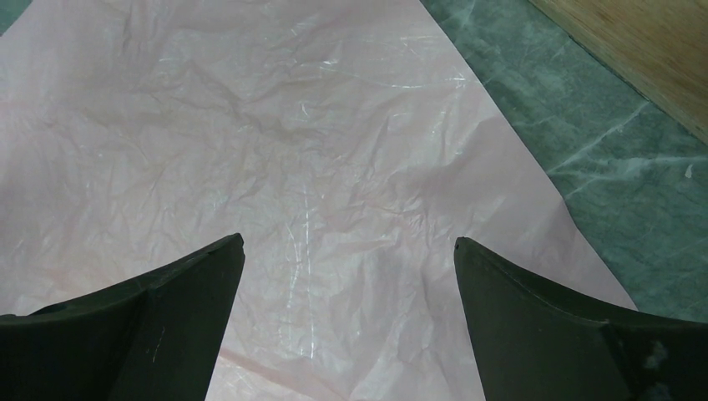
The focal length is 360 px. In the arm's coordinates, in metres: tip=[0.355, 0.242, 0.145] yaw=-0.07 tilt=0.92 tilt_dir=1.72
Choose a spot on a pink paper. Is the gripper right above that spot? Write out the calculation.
Pink paper: at (290, 123)
Where the gripper would land: (400, 226)
Offset right in the picture ≈ -0.089 m
Offset up in the picture ≈ 0.082 m
Picture right, in the arm's axes = (cos(yaw), sin(yaw)) = (cos(-0.07), sin(-0.07)) = (0.998, -0.070)
Picture up, in the arm's axes = (-sin(yaw), cos(yaw)) = (0.070, 0.998)
Move = offset right × picture right + offset up × picture up = -0.089 × (0.998, -0.070) + 0.082 × (0.070, 0.998) = (-0.083, 0.088) m
New position = tip + move = (0.355, 0.242) + (-0.083, 0.088) = (0.272, 0.330) m
Length of the move = √((-0.083)² + 0.088²) = 0.121 m
Lined up (within 0.02 m)? 0.121 ≥ 0.02, so no
